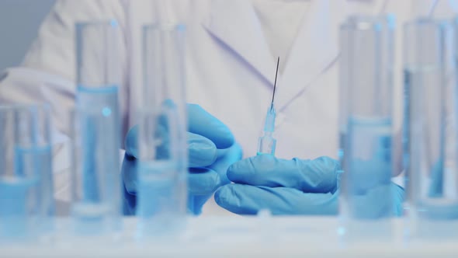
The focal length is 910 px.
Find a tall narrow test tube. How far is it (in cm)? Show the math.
Location: (366, 126)
Edge pixels: (366, 238), (367, 17)
Size in pixels = sqrt((367 - 366)^2 + (238 - 17)^2) = 221 px
True size ≈ 9.7 cm
Depth = focal length * true size / size in pixels = 910 * 9.7 / 221 = 39.9 cm
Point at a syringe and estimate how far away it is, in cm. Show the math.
Location: (269, 125)
Edge pixels: (265, 153), (279, 57)
Size in pixels = sqrt((279 - 265)^2 + (153 - 57)^2) = 97 px
True size ≈ 7.7 cm
Depth = focal length * true size / size in pixels = 910 * 7.7 / 97 = 72.2 cm
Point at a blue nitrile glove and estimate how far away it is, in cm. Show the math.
Location: (285, 187)
Edge pixels: (216, 190), (403, 190)
Size in pixels = 403 - 216 = 187 px
True size ≈ 13.0 cm
Depth = focal length * true size / size in pixels = 910 * 13.0 / 187 = 63.3 cm
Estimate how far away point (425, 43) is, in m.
0.395
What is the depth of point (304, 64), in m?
0.838
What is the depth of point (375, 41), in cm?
39.6
